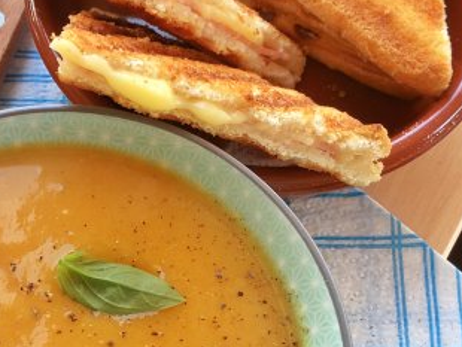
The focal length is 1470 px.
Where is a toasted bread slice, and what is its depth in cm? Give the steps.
Pixel: (215, 99)
Edges: (54, 39), (382, 158)
Size in pixels = sqrt((382 - 54)^2 + (158 - 39)^2) = 349 px
True size: about 9.7 cm
Distance from the camera = focal length * true size / size in pixels = 1470 * 9.7 / 349 = 40.9 cm
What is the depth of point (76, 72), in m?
0.413
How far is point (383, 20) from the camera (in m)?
0.426
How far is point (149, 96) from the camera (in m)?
0.407
